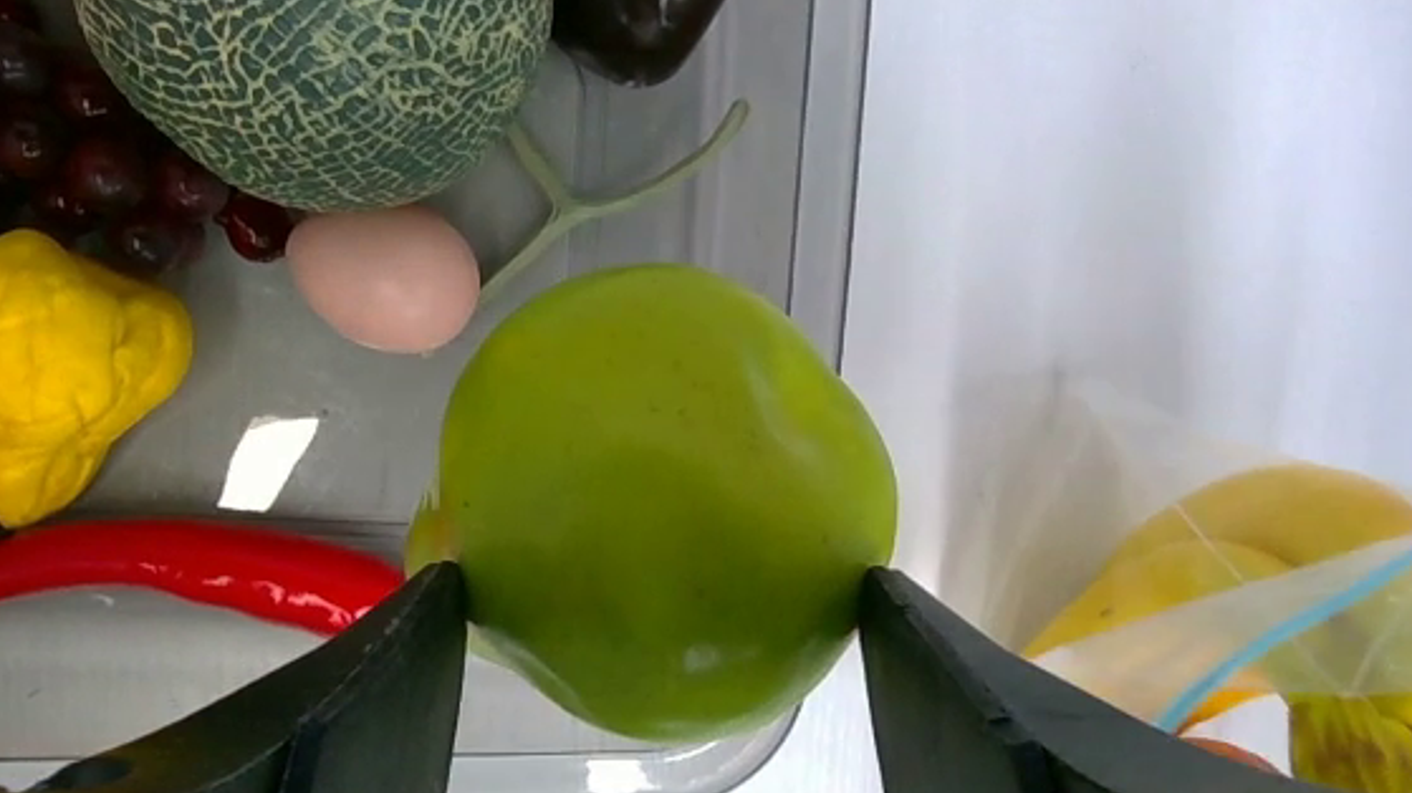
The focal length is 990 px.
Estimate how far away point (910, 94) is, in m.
0.368
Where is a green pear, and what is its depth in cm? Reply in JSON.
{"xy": [663, 498], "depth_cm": 13.4}
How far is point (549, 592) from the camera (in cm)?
13.8
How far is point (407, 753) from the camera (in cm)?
11.2
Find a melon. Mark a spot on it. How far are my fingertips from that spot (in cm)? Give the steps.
Where the fingertips would meet: pixel (673, 596), depth: about 14.9 cm
Melon: pixel (324, 18), depth: about 21.4 cm
Forward = object depth - fingertip depth = 21.4 - 14.9 = 6.5 cm
Right of the fingertips: about -7.7 cm
Down from the fingertips: about -11.8 cm
Distance = sqrt(forward^2 + right^2 + down^2) = sqrt(6.5^2 + (-7.7)^2 + (-11.8)^2) = 15.5 cm
